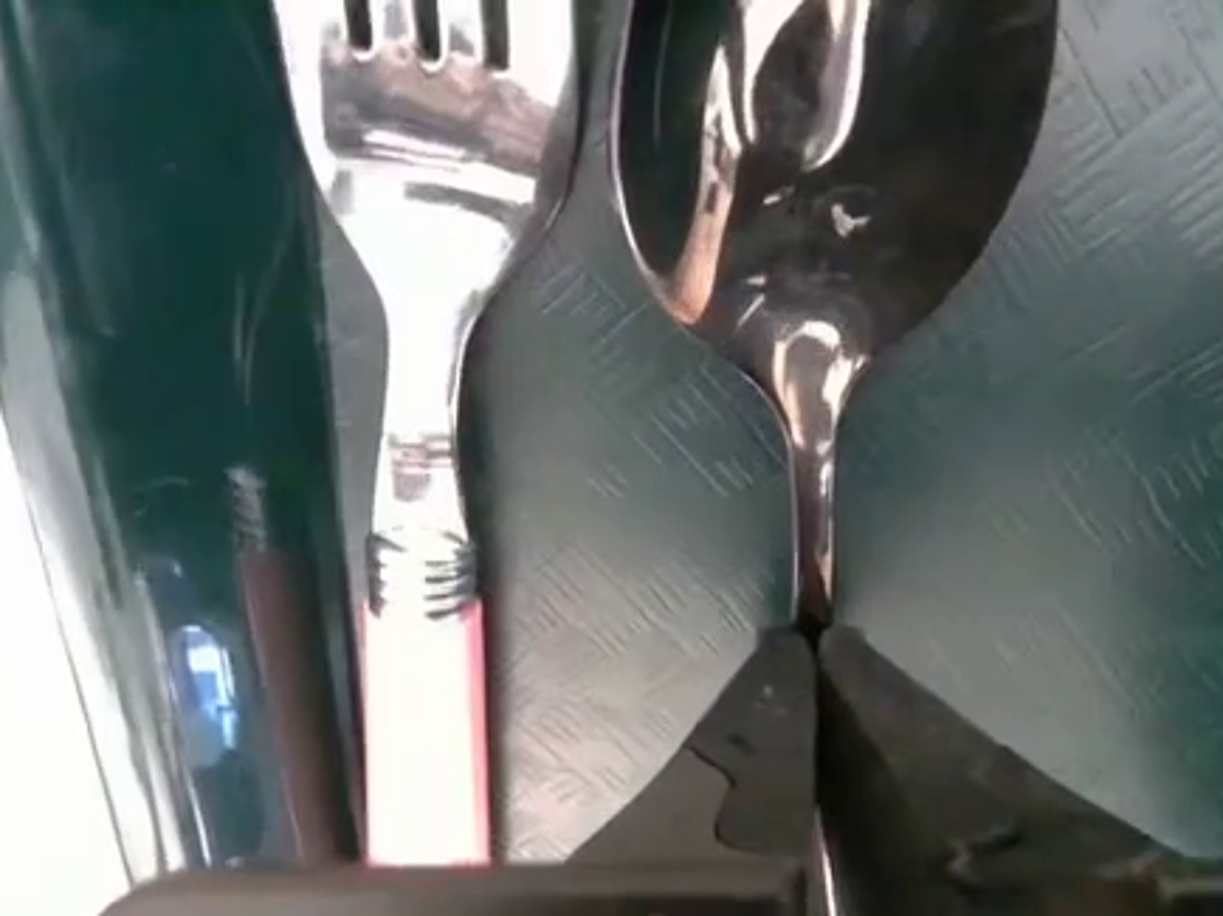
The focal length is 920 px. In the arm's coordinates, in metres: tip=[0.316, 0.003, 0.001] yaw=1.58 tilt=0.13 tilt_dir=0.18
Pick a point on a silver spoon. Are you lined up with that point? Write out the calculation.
Silver spoon: pixel (804, 167)
Spot straight below the gripper: (802, 627)
Error right in the image ≈ -0.001 m
Error up in the image ≈ 0.057 m
Image right, in the arm's axes = (cos(yaw), sin(yaw)) = (cos(1.58), sin(1.58)) = (-0.009, 1.000)
Image up, in the arm's axes = (-sin(yaw), cos(yaw)) = (-1.000, -0.009)
Move = error right × image right + error up × image up = -0.001 × (-0.009, 1.000) + 0.057 × (-1.000, -0.009) = (-0.057, -0.002) m
Goal = tip + move = (0.316, 0.003) + (-0.057, -0.002) = (0.259, 0.001) m
Length of the move = √((-0.057)² + (-0.002)²) = 0.057 m
Lined up (within 0.02 m)? 0.057 ≥ 0.02, so no
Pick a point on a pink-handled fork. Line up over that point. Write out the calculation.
Pink-handled fork: pixel (418, 483)
Spot straight below the gripper: (802, 627)
Error right in the image ≈ -0.046 m
Error up in the image ≈ 0.022 m
Image right, in the arm's axes = (cos(yaw), sin(yaw)) = (cos(1.58), sin(1.58)) = (-0.009, 1.000)
Image up, in the arm's axes = (-sin(yaw), cos(yaw)) = (-1.000, -0.009)
Move = error right × image right + error up × image up = -0.046 × (-0.009, 1.000) + 0.022 × (-1.000, -0.009) = (-0.022, -0.046) m
Goal = tip + move = (0.316, 0.003) + (-0.022, -0.046) = (0.294, -0.043) m
Length of the move = √((-0.022)² + (-0.046)²) = 0.051 m
Already lined up (within 0.02 m)? 0.051 ≥ 0.02, so no
